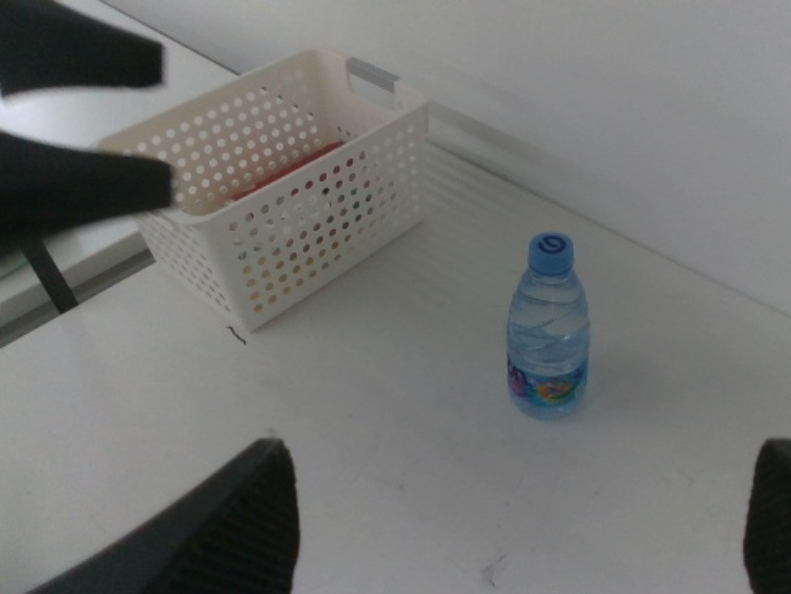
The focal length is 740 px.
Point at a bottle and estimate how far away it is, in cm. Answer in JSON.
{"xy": [546, 335], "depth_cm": 52.9}
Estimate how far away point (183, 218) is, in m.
0.581
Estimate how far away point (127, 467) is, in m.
0.593
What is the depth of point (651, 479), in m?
0.591
